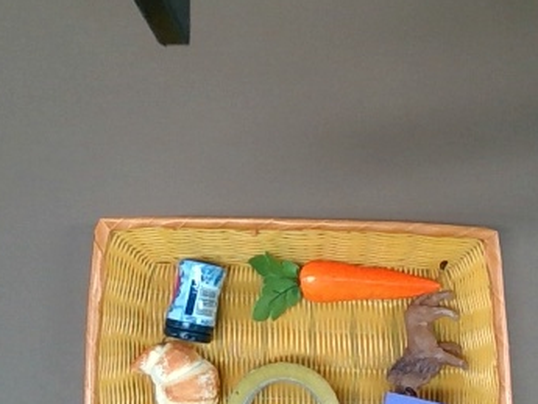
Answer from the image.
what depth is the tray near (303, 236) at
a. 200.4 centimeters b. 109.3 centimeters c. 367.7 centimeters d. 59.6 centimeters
d
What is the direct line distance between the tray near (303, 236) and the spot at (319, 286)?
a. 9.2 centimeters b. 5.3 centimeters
b
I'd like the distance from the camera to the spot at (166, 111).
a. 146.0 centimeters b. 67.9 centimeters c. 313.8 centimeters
b
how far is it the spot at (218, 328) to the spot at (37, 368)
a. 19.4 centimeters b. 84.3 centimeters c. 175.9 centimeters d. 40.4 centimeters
a
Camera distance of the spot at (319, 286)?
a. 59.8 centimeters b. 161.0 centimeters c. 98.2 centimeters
a
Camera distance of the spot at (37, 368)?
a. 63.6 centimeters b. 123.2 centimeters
a
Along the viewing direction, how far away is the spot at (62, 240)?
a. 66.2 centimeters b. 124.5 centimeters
a
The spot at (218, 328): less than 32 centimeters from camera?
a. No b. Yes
a
